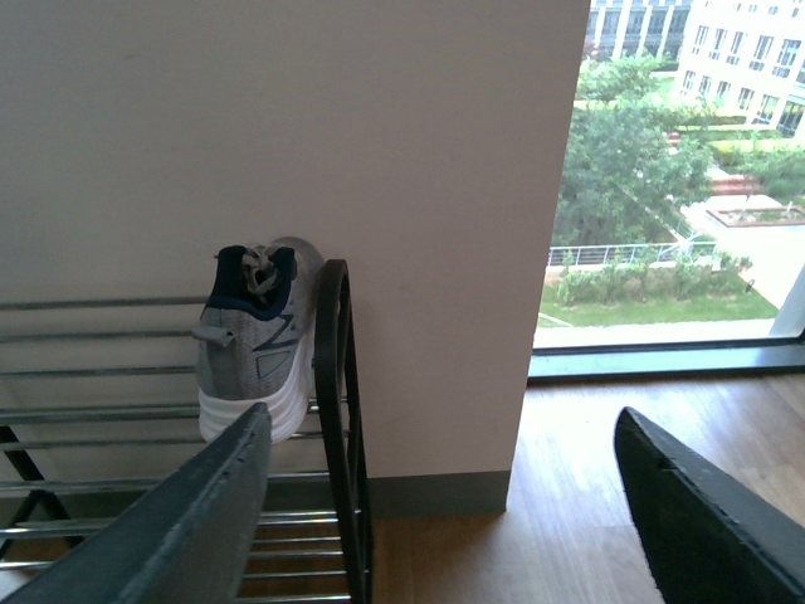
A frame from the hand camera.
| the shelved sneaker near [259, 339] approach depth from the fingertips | 21 cm |
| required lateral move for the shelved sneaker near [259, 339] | Left |
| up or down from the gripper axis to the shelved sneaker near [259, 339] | Down |
